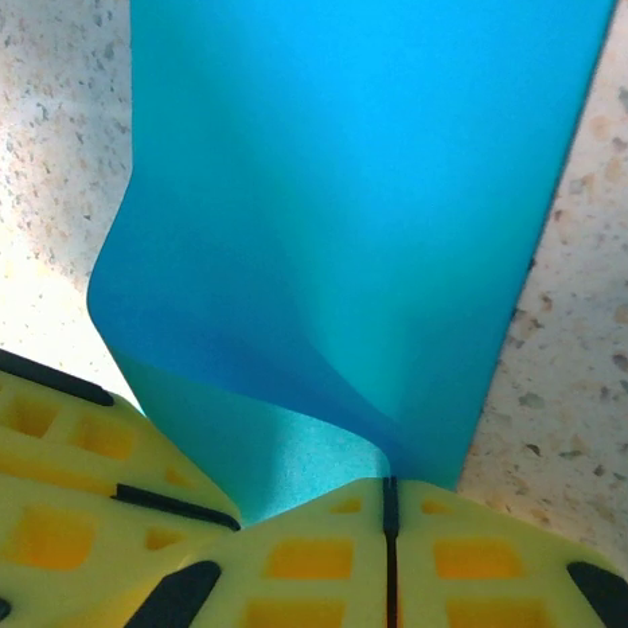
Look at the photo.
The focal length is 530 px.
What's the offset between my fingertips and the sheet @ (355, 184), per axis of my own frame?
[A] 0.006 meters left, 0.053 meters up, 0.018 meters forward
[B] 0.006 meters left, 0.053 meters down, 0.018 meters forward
A
